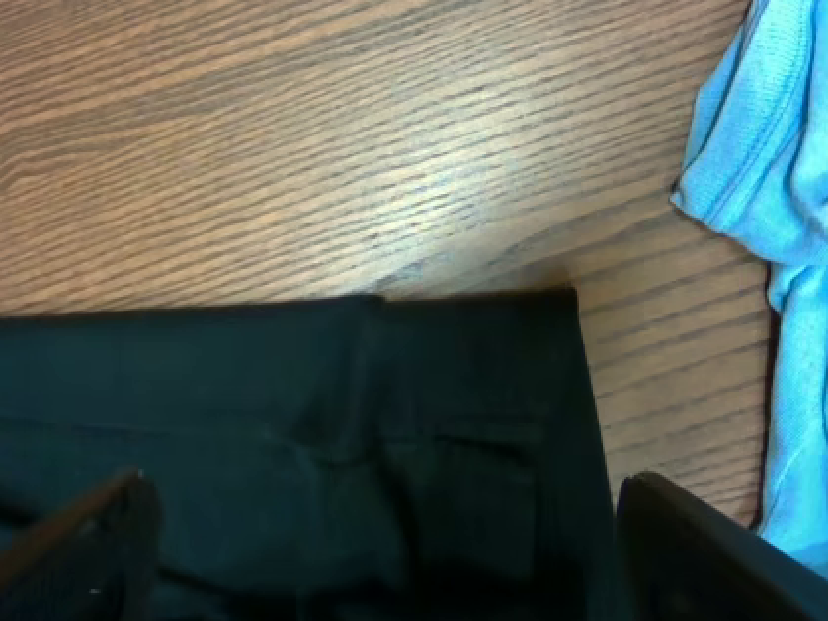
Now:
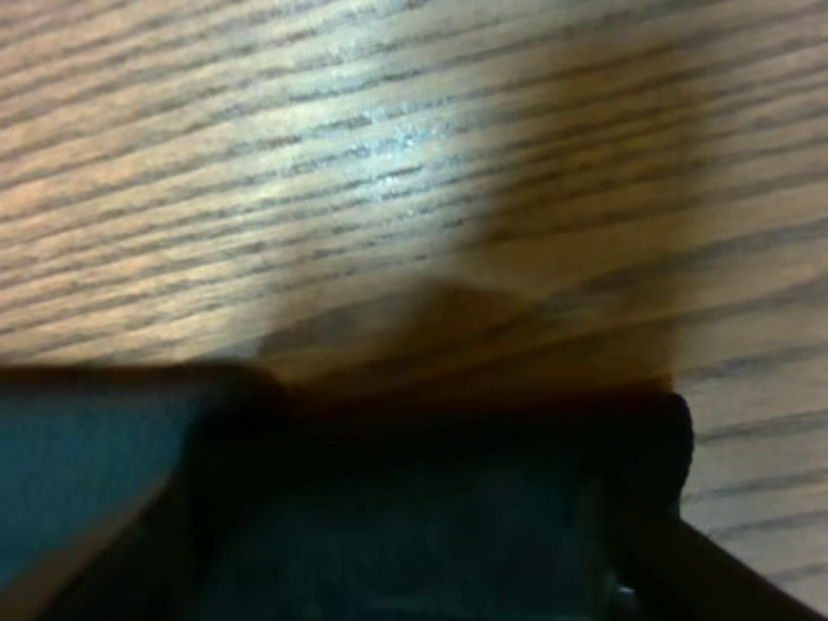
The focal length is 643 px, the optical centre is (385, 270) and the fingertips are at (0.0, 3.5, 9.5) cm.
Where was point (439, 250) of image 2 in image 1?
[458, 230]
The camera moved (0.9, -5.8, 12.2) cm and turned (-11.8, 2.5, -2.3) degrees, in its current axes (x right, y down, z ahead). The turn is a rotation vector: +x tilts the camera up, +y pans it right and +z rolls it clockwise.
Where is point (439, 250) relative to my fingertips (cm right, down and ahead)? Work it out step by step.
Same point in image 1: (458, 230)
Lens distortion: small
Corrected for the turn = (458, 230) rotated by (11.8, -2.5, 2.3) degrees = (436, 96)
Shift in y = 96 - 250 = -154 px
Pixels from centre = 96 - 270 = -174 px
Depth = (focal length × move down - pixels from centre × move ahead) / shift = (643 × (-5.8) - (-174) × 12.2) / (-154) = (-3729.4 - (-2122.8)) / (-154) = -1606.6 / (-154) = 10.4 cm
Right of the camera = (x - centre x) × depth / focal length = (439 - 385) × 10.4 / 643 = 0.9 cm
Down from the camera = (y - centre y) × depth / focal length = (250 - 270) × 10.4 / 643 = -0.3 cm
From the fingertips = (right, down, depth) - fingertips = (0.9, -0.3, 10.4) - (0.0, 3.5, 9.5) = (0.9, -3.8, 0.9) cm
Between the fingers? no
